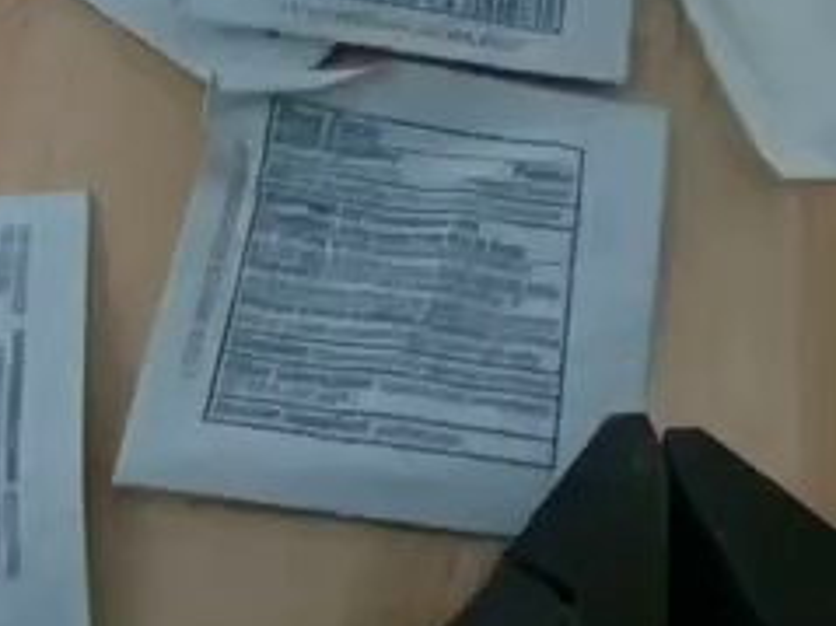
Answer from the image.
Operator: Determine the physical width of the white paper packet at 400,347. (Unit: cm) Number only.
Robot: 4.9
